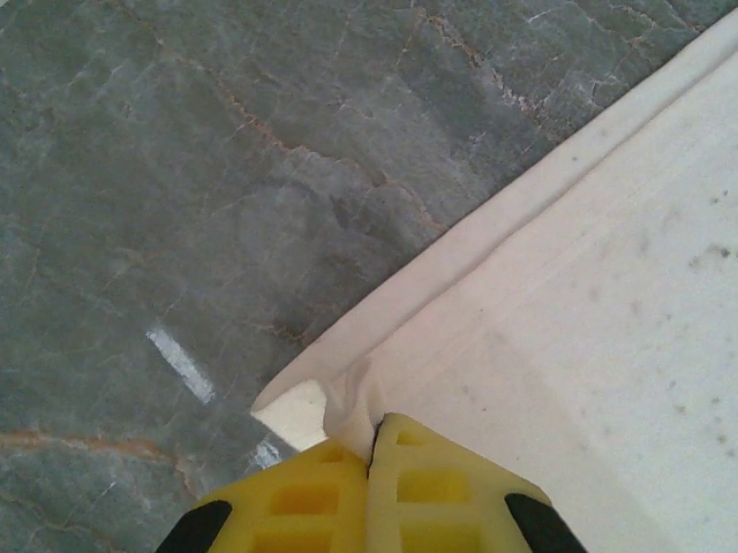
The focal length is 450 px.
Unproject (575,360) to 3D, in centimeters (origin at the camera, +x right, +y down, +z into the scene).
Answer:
(7.2, 2.8, 15.4)

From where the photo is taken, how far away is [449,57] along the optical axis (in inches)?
5.61

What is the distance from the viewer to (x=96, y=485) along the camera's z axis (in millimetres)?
156

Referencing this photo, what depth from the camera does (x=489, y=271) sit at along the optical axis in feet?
0.489

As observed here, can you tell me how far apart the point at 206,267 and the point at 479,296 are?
9.0 centimetres

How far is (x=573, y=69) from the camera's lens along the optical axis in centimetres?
14.4

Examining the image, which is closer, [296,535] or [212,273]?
[296,535]

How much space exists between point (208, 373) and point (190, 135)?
0.078m

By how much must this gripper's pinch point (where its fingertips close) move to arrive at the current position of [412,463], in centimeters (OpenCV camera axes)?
(0.7, -0.4, -2.0)

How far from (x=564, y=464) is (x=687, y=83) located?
0.133m

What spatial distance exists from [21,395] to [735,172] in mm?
249

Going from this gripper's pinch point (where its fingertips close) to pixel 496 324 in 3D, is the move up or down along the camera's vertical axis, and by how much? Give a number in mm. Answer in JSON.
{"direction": "up", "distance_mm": 19}

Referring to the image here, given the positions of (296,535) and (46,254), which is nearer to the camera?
(296,535)

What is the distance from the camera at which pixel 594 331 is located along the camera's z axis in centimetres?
15.3

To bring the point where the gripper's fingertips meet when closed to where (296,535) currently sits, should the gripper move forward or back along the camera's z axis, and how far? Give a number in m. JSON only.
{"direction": "back", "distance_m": 0.035}

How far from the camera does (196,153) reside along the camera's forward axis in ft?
0.472

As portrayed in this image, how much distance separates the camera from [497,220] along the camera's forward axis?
14.8cm

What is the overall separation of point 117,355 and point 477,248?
4.94 inches

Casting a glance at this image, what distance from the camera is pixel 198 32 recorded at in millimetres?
140

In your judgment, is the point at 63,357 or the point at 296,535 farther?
the point at 63,357

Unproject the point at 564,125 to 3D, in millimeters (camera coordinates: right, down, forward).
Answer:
(65, -49, 146)

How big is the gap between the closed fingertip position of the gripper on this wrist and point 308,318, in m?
0.064

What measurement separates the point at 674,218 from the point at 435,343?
89 mm

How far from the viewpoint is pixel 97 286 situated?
5.83 inches

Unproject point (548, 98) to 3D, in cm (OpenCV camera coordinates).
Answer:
(5.9, -5.8, 14.5)
